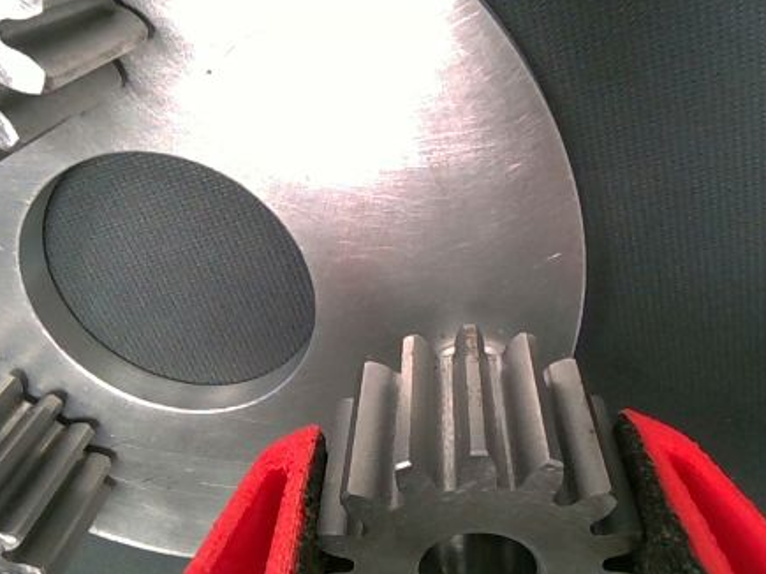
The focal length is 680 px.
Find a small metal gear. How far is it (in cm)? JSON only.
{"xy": [479, 504], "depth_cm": 7.8}
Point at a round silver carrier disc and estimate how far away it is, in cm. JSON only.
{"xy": [323, 64], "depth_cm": 9.2}
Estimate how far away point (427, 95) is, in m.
0.09
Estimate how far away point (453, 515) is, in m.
0.08
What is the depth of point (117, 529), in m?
0.14
